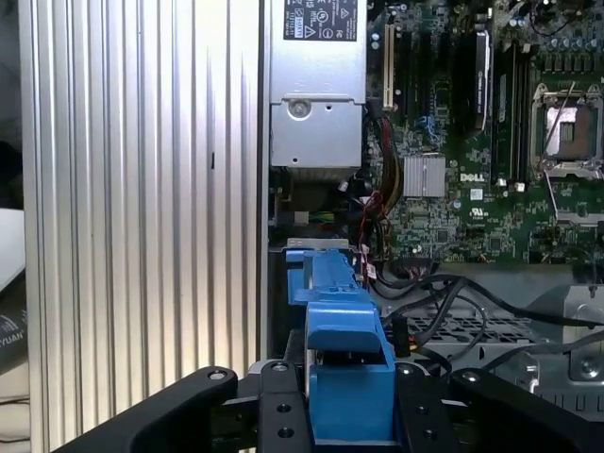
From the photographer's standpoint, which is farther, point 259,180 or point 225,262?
point 225,262

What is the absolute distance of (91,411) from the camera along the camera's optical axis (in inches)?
16.61

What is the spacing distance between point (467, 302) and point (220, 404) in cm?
38.8

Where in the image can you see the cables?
(446,304)

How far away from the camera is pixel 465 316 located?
16.54 inches

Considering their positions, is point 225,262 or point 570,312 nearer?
point 570,312

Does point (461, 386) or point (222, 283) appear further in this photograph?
point (222, 283)

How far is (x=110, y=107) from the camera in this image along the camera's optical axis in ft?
1.354

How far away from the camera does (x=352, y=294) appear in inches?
5.21

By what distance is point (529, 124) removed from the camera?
15.71 inches

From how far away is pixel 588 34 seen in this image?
398 mm

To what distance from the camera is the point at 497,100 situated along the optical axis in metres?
0.388

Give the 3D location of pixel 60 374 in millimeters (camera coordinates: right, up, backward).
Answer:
(-276, -164, -424)

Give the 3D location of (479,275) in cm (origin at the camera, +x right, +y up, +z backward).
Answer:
(20.3, -4.9, -42.2)

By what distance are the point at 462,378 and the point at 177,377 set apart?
1.277 ft

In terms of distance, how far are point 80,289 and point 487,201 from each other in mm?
462

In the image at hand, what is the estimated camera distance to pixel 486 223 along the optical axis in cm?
40.7

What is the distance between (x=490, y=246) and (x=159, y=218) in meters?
0.368
